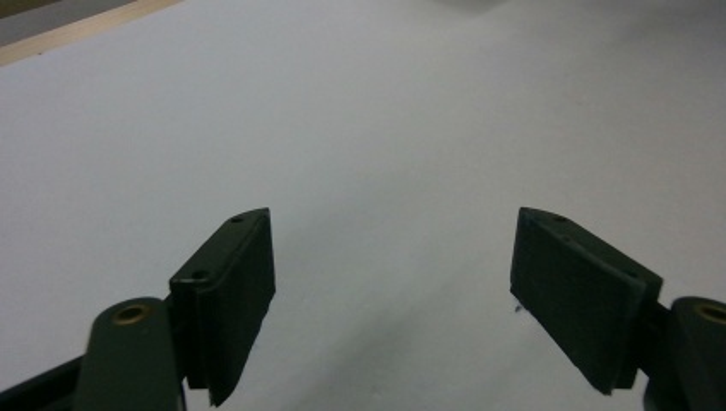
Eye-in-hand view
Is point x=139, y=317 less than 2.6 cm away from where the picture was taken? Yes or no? No
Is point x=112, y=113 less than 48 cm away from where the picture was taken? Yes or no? Yes
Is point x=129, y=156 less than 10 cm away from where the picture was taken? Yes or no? No
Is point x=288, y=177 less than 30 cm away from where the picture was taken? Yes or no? Yes
